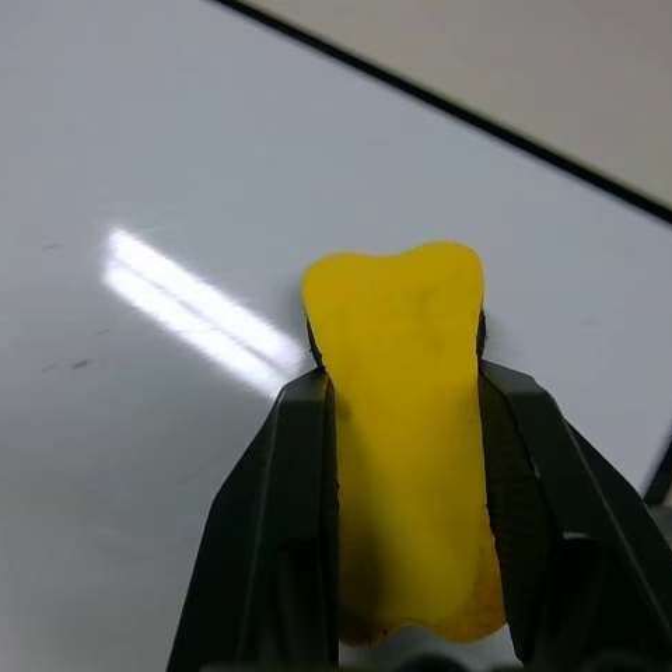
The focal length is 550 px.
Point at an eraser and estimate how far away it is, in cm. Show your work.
Pixel: (406, 420)
Endpoints: (391, 255), (414, 624)
Size in pixels = √((414 - 391)² + (624 - 255)²) = 370 px
Actual size ≈ 6.5 cm
Depth = focal length × actual size / size in pixels = 550 × 6.5 / 370 = 9.7 cm
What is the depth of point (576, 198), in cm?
13.6
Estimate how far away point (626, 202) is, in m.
0.136
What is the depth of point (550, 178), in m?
0.137
